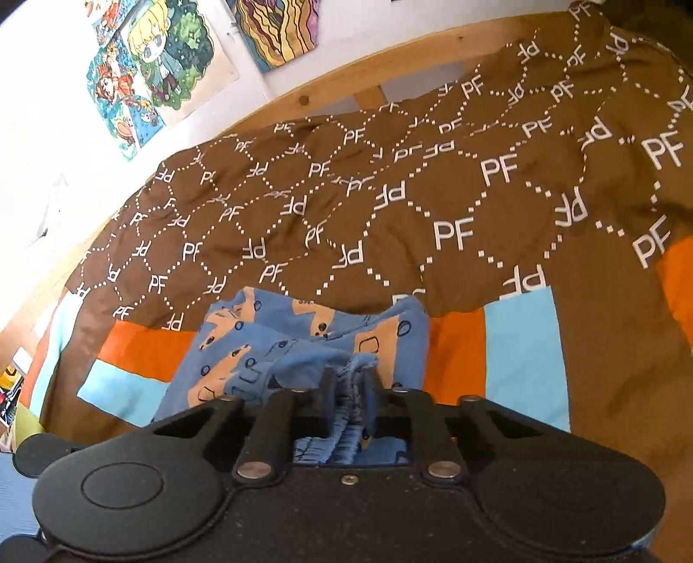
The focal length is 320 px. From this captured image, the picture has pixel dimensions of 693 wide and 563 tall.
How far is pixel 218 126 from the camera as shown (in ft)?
2.04

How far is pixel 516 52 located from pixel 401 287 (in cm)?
33.5

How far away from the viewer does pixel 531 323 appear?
171 millimetres

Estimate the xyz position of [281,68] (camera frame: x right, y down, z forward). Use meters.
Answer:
(-0.135, -0.447, 0.502)

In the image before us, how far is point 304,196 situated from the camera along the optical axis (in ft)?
1.26

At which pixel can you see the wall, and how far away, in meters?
(242, 85), 0.541 meters

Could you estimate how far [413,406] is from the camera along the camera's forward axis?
0.09 m

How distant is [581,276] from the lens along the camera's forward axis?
16.7 cm

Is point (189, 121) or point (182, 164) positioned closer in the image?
point (182, 164)

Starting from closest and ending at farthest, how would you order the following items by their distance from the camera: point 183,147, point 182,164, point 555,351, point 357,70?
point 555,351 < point 357,70 < point 182,164 < point 183,147

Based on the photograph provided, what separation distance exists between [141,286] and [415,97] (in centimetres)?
50.8

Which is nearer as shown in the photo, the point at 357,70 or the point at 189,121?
the point at 357,70

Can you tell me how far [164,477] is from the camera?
0.153 ft

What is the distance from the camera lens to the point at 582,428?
0.370ft

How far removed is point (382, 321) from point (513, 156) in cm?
17.7

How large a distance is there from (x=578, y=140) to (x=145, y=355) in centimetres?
50.2

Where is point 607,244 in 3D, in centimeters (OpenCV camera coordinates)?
(17.1, -3.7, 16.5)

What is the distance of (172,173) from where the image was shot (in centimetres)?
49.0
